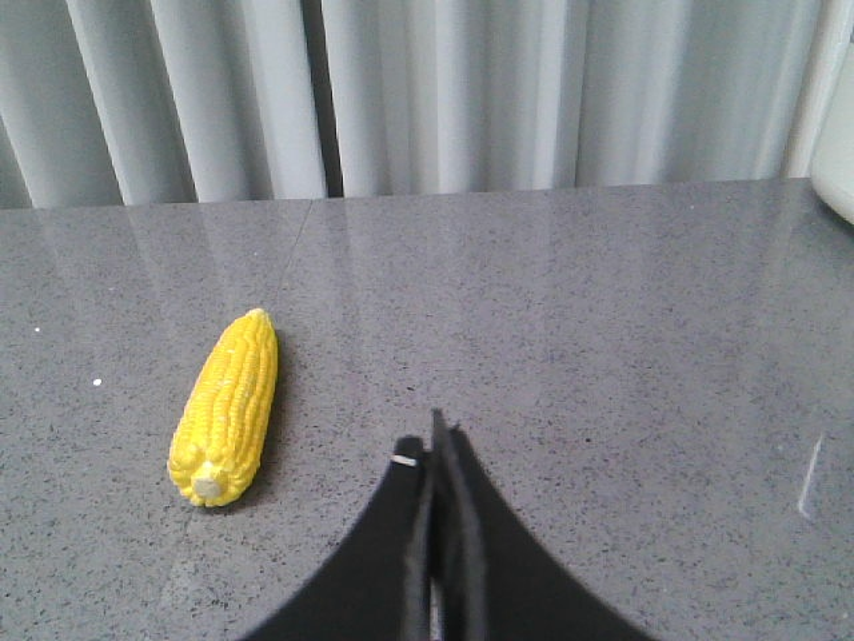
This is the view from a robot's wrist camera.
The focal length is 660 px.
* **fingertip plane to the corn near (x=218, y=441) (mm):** 214
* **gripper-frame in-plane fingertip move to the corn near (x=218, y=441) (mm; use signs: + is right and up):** [-117, -126]
